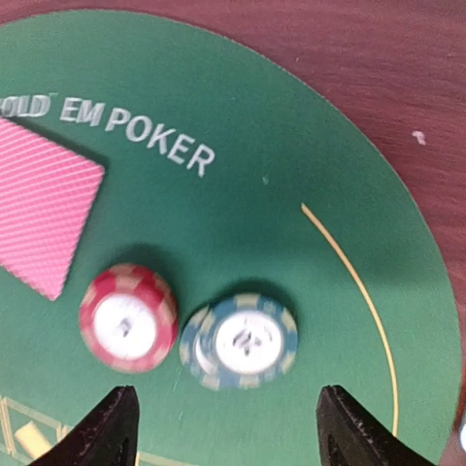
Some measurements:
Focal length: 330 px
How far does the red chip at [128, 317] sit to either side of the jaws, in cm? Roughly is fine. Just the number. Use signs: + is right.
-4

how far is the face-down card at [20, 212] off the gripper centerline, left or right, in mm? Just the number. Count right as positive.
-94

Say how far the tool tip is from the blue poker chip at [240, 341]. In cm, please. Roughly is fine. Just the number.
4

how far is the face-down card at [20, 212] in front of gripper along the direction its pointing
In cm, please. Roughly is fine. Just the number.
6

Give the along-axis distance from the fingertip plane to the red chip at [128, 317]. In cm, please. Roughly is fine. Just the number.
3

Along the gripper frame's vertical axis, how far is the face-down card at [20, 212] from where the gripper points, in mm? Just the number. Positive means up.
42

